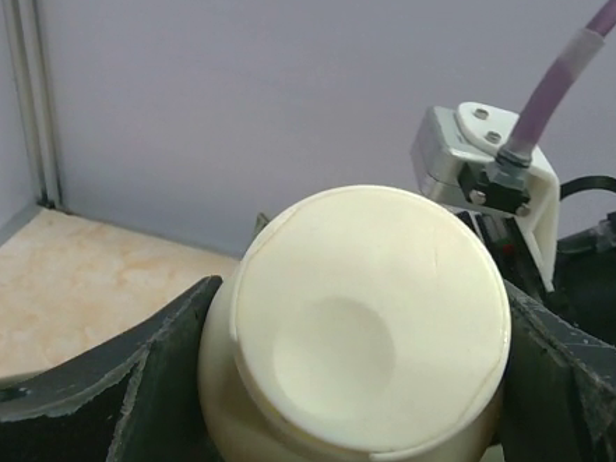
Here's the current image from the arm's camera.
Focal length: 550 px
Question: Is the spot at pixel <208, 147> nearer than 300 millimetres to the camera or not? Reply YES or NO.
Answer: NO.

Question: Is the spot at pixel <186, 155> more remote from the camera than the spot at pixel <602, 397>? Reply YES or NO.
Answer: YES.

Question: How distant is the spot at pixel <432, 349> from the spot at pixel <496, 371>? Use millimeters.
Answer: 13 millimetres.

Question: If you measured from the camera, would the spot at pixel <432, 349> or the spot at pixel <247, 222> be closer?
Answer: The spot at pixel <432, 349>.

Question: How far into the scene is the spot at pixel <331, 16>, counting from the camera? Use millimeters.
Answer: 595 millimetres.

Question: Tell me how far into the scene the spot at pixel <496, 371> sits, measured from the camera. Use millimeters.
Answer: 93 millimetres.

